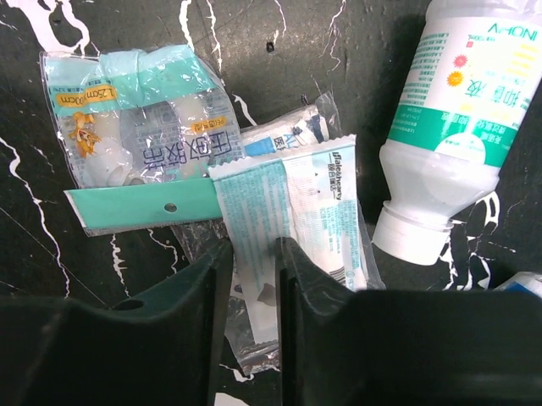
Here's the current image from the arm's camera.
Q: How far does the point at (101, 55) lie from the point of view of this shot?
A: 12.9 cm
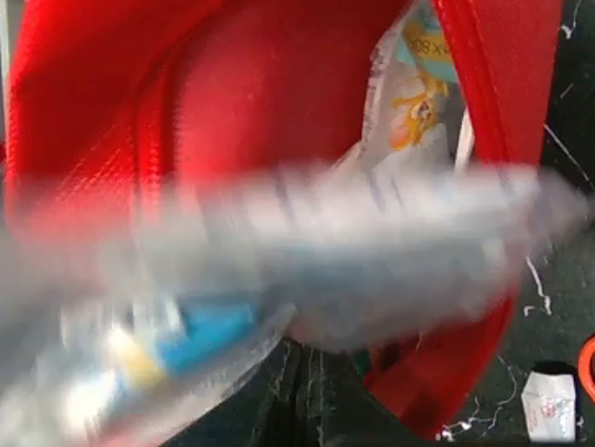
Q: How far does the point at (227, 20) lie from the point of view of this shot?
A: 11.9 cm
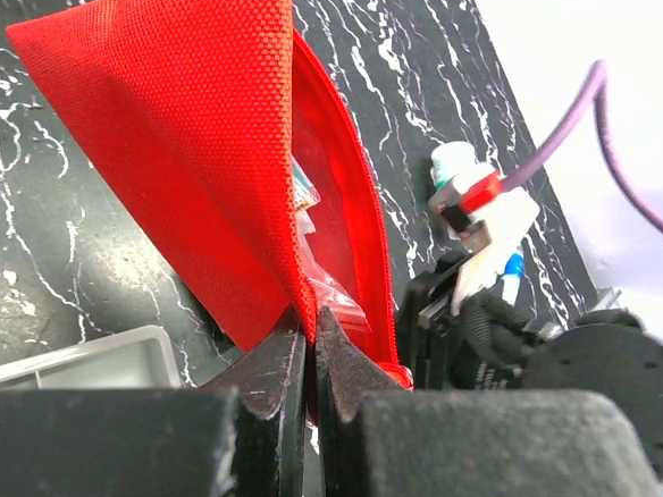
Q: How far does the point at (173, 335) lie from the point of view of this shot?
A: 30.5 cm
